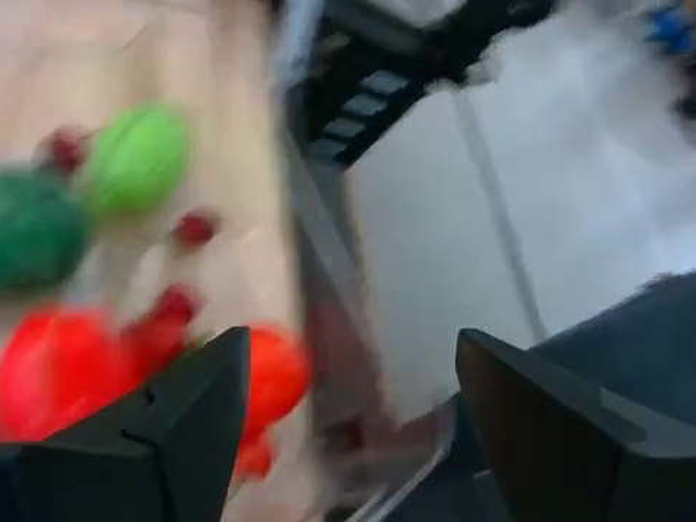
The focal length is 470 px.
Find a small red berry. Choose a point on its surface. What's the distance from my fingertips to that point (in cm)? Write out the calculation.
Where the fingertips would meet: pixel (356, 347), depth: about 11.0 cm
Small red berry: pixel (197, 226), depth: about 29.1 cm
Forward = object depth - fingertip depth = 29.1 - 11.0 = 18.1 cm
Right of the fingertips: about -8.1 cm
Down from the fingertips: about -4.3 cm
Straight-line distance = sqrt(forward^2 + right^2 + down^2) = sqrt(18.1^2 + (-8.1)^2 + (-4.3)^2) = 20.3 cm
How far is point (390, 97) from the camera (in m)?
0.583
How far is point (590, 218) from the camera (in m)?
2.765
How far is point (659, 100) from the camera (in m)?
4.255
